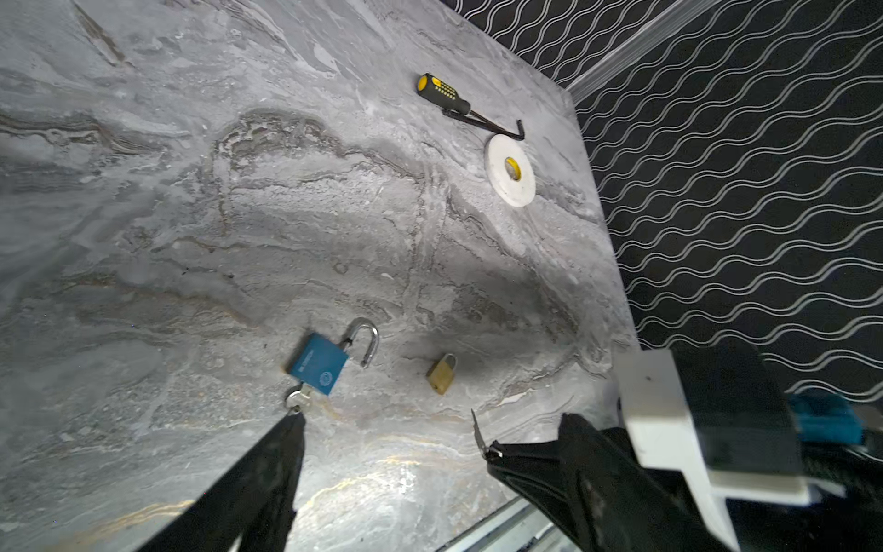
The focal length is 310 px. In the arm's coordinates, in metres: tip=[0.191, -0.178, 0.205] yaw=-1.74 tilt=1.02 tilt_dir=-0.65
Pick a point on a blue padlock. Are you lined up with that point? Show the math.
Blue padlock: at (317, 366)
Where the gripper would land if lowered straight down: (278, 413)
Gap right in the image: about 0.021 m
Gap up in the image: about 0.032 m
Image right, in the arm's axes = (cos(yaw), sin(yaw)) = (cos(-1.74), sin(-1.74)) = (-0.168, -0.986)
Image up, in the arm's axes = (-sin(yaw), cos(yaw)) = (0.986, -0.168)
Move = gap right * image right + gap up * image up = 0.021 * (-0.168, -0.986) + 0.032 * (0.986, -0.168) = (0.028, -0.026) m
Target = tip + move = (0.191, -0.178) + (0.028, -0.026) = (0.219, -0.204) m
Length of the move = sqrt(0.028^2 + (-0.026)^2) = 0.038 m
Lined up (within 0.02 m)? 0.038 >= 0.02, so no
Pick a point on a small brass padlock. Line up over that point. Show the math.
Small brass padlock: at (439, 374)
Where the gripper would land if lowered straight down: (278, 413)
Gap right in the image: about 0.149 m
Gap up in the image: about 0.030 m
Image right, in the arm's axes = (cos(yaw), sin(yaw)) = (cos(-1.74), sin(-1.74)) = (-0.168, -0.986)
Image up, in the arm's axes = (-sin(yaw), cos(yaw)) = (0.986, -0.168)
Move = gap right * image right + gap up * image up = 0.149 * (-0.168, -0.986) + 0.030 * (0.986, -0.168) = (0.005, -0.152) m
Target = tip + move = (0.191, -0.178) + (0.005, -0.152) = (0.196, -0.330) m
Length of the move = sqrt(0.005^2 + (-0.152)^2) = 0.152 m
Lined up already (within 0.02 m)? 0.152 >= 0.02, so no
